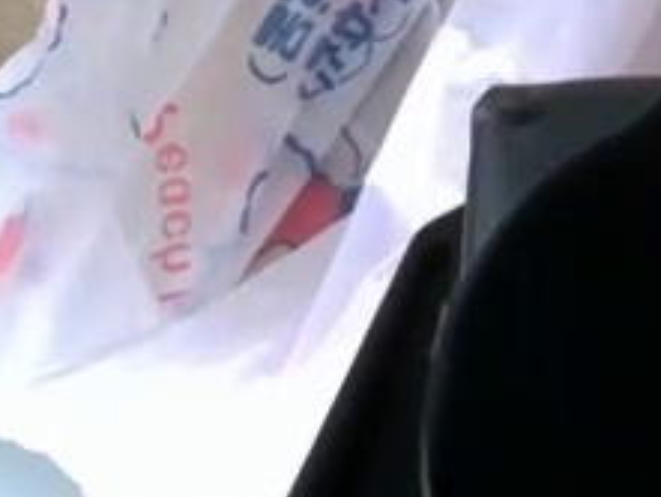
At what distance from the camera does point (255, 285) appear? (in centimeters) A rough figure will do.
About 29 centimeters.
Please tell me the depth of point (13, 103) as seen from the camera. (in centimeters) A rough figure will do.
37 centimeters or so.
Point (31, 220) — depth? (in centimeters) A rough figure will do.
Its depth is about 36 centimeters.
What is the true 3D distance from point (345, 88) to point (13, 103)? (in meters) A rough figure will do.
It's about 0.11 meters.
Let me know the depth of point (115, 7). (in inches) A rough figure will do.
That's 15 inches.
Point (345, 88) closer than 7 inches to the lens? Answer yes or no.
No
